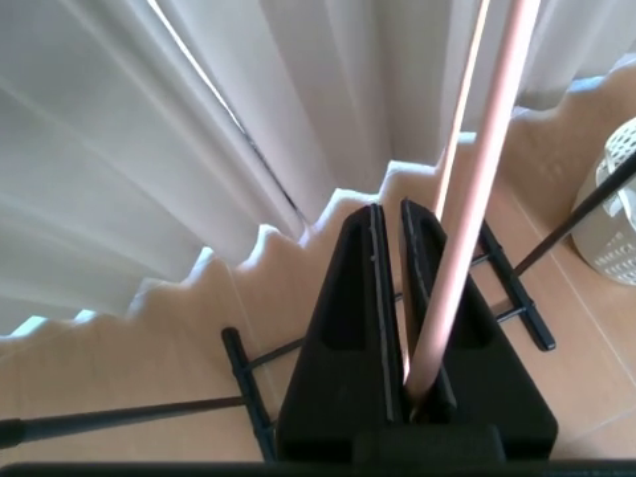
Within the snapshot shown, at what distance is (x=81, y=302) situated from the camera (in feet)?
3.763

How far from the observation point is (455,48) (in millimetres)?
812

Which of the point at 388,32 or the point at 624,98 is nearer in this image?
the point at 388,32

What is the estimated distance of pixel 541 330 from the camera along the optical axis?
106.2cm

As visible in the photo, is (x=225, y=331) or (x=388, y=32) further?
(x=225, y=331)

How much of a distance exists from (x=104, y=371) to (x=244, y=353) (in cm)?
41.5

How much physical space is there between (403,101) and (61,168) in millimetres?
686

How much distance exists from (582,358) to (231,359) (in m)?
0.918

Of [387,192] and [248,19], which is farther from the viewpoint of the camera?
[387,192]

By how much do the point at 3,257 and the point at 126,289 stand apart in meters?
0.383

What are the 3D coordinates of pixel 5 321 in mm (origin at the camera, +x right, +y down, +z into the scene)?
(-836, 223, 1232)

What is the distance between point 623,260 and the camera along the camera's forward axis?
37.43 inches

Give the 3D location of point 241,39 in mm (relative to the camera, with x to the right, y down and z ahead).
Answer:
(-104, -277, 610)

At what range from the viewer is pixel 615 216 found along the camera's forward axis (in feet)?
2.759

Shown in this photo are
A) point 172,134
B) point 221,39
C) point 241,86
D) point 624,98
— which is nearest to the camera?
point 221,39

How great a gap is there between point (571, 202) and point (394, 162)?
1.726 ft

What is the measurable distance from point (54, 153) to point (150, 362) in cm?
74.5

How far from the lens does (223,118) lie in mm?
689

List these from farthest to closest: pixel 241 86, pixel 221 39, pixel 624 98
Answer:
pixel 624 98 > pixel 241 86 > pixel 221 39

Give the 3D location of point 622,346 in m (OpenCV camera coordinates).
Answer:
(0.783, 0.279, 1.041)

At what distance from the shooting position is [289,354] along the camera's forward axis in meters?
1.190

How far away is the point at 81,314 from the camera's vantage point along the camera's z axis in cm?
134.2

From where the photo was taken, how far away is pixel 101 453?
1190 millimetres
